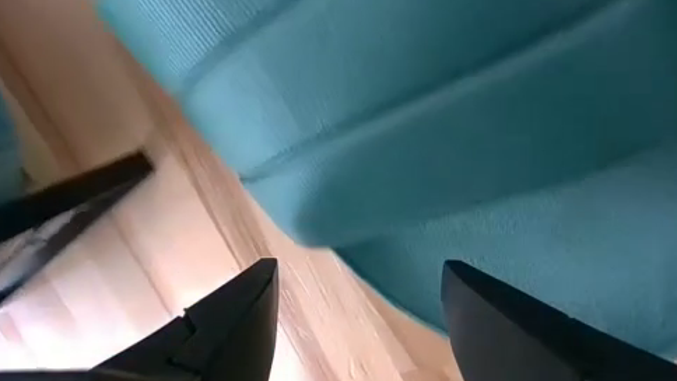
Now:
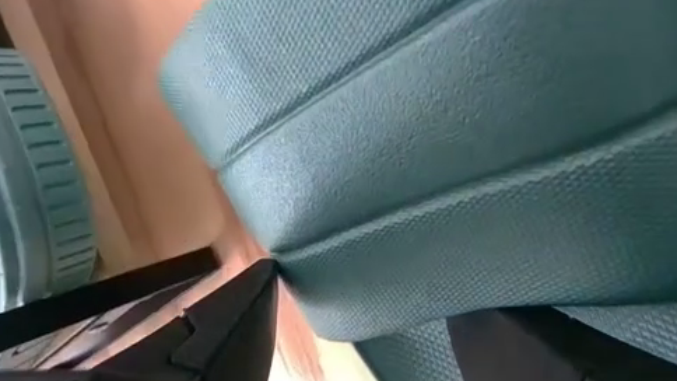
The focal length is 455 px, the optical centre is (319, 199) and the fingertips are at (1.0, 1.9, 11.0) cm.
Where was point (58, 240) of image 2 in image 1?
out of view
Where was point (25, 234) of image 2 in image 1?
out of view
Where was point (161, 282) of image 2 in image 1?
[94, 189]
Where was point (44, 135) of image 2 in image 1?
out of view
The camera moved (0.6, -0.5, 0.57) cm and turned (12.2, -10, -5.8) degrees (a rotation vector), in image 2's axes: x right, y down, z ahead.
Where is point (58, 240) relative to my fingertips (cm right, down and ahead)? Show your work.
Same point in image 1: out of view, so can't triangulate
Depth ≈ 12.2 cm
Right of the camera = (x - centre x) * depth / focal length = (58 - 319) * 12.2 / 455 = -7.0 cm
Down from the camera = (y - centre y) * depth / focal length = (240 - 199) * 12.2 / 455 = 1.1 cm
From the fingertips = (right, down, depth) - fingertips = (-7.0, 1.1, 12.2) - (1.0, 1.9, 11.0) = (-8.0, -0.8, 1.2) cm
Between the fingers? no
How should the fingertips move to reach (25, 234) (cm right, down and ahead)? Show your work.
Same point in image 1: out of view, so can't triangulate
Depth ≈ 11.8 cm
Right of the camera = (x - centre x) * depth / focal length = (25 - 319) * 11.8 / 455 = -7.6 cm
Down from the camera = (y - centre y) * depth / focal length = (234 - 199) * 11.8 / 455 = 0.9 cm
From the fingertips = (right, down, depth) - fingertips = (-7.6, 0.9, 11.8) - (1.0, 1.9, 11.0) = (-8.6, -1.0, 0.8) cm
Between the fingers? no
